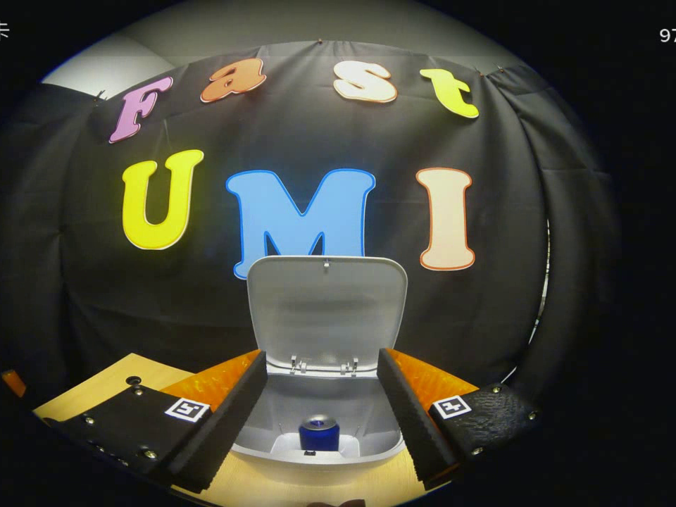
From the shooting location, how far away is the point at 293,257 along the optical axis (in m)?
0.235

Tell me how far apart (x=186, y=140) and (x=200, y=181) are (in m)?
0.161

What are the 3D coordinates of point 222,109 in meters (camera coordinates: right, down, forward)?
(-0.308, -0.451, 0.429)

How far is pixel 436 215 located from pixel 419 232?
7.1 cm

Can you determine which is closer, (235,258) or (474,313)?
(235,258)

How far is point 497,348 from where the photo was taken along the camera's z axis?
0.549m

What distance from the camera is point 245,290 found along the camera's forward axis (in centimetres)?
51.7

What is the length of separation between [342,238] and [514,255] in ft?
1.741

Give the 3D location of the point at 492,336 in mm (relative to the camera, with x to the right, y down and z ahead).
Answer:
(506, 297, 554)

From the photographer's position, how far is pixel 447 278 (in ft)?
1.812

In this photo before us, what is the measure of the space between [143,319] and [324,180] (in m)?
0.717

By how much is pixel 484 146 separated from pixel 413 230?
405 mm

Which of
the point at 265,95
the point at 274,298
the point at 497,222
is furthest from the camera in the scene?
the point at 497,222

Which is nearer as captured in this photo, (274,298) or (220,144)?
(274,298)

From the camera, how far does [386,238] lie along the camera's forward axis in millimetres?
531

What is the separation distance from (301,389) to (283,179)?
47.4 centimetres

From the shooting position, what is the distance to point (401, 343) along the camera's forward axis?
0.571m

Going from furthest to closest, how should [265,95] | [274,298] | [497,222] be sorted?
[497,222], [265,95], [274,298]

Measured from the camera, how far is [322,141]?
47.8cm

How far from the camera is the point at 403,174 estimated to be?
510mm

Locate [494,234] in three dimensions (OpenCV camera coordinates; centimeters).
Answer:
(45.6, -6.4, 53.7)

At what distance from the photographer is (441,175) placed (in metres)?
0.515

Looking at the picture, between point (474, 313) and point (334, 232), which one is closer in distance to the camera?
point (334, 232)
